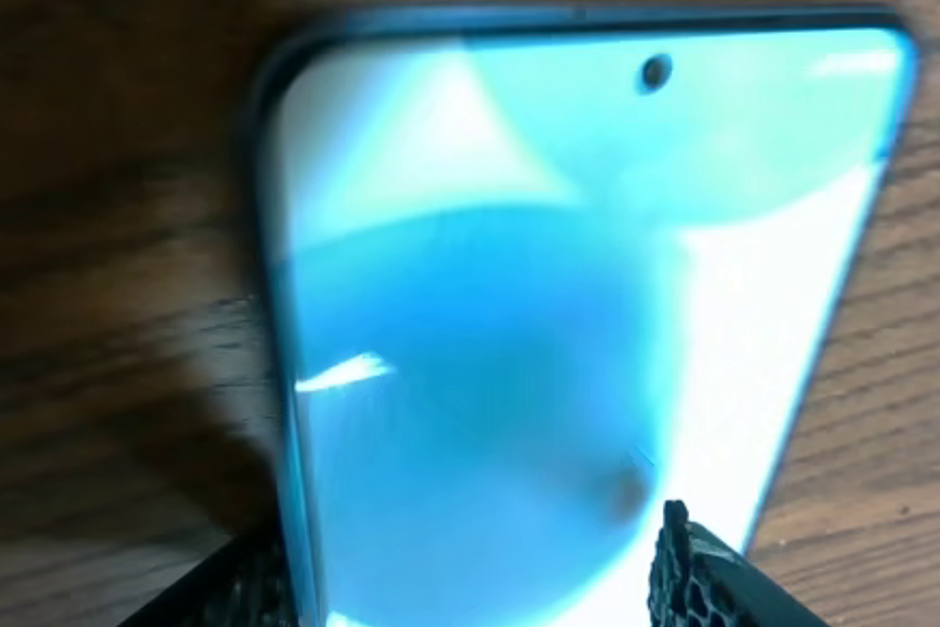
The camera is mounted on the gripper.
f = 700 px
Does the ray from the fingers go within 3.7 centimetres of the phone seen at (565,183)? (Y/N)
N.

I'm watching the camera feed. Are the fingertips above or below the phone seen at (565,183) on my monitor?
Below.

